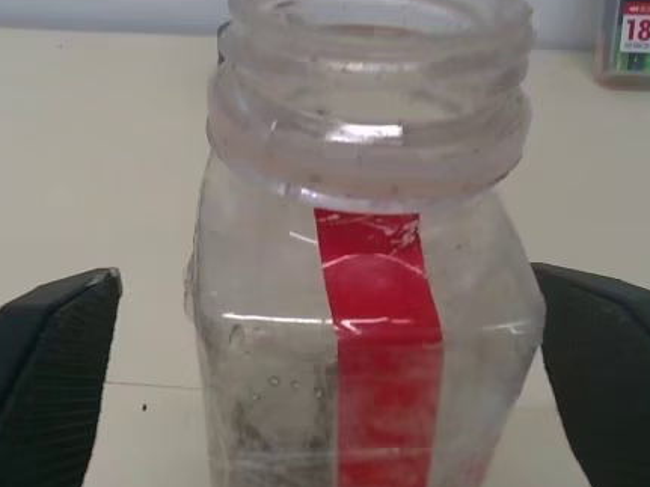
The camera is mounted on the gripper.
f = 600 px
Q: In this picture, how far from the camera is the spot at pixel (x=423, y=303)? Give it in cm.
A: 7.2 cm
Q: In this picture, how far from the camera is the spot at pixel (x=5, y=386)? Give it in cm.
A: 6.1 cm
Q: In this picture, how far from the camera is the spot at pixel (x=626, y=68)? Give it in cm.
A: 47.4 cm
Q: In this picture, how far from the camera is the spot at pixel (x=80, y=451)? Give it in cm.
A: 7.7 cm
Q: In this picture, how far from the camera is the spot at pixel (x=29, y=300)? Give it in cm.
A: 7.7 cm
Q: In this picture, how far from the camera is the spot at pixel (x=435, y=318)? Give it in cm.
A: 7.1 cm
